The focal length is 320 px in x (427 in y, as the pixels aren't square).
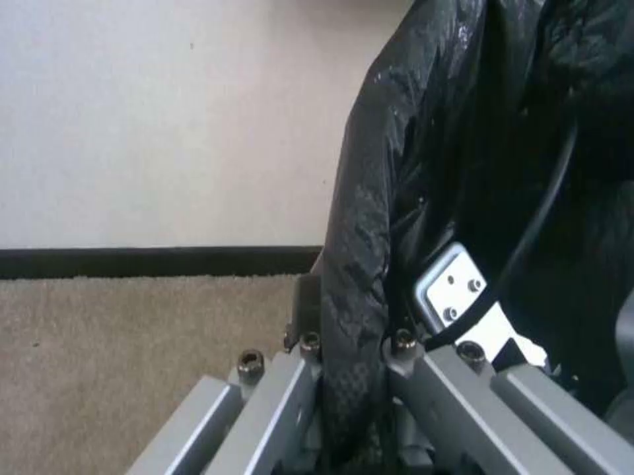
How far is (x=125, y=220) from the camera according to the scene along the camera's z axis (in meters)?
0.551

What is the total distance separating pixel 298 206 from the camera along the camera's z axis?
578mm

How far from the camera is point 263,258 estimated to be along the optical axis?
24.87 inches

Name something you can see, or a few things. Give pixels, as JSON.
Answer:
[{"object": "bag", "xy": [370, 218]}]

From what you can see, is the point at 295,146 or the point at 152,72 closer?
the point at 152,72

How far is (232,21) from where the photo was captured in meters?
0.401

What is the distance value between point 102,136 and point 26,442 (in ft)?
1.101

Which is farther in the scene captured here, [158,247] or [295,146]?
[158,247]

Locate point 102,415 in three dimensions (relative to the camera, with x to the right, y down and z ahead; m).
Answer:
(-0.314, 0.194, 0.470)

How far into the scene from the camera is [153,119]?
0.460 meters

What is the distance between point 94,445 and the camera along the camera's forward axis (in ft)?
1.467

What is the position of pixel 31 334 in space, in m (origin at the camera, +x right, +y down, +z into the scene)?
(-0.469, 0.117, 0.527)

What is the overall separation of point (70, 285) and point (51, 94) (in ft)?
0.933

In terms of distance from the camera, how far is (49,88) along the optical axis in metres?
0.415

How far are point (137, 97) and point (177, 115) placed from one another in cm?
5.3

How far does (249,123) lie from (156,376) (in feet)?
1.095

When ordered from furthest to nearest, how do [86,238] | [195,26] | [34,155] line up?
1. [86,238]
2. [34,155]
3. [195,26]

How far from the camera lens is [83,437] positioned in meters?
0.452
